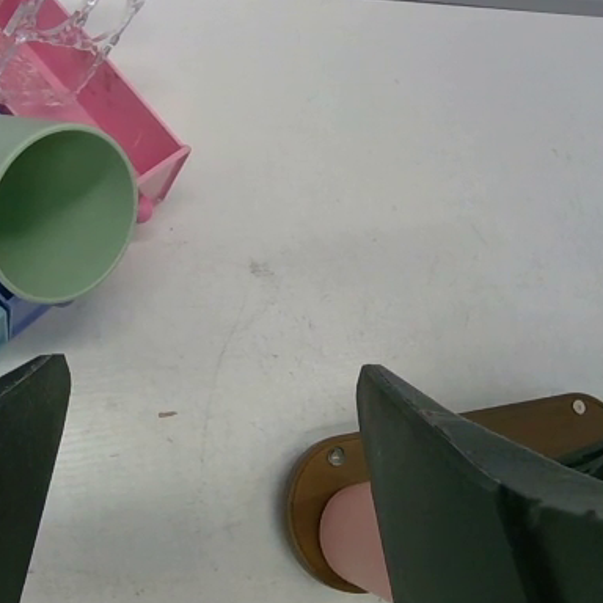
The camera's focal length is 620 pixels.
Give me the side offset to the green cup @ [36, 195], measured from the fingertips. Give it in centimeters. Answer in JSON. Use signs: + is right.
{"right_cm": -10.5}
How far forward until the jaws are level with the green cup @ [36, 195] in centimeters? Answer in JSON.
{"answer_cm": 18.0}
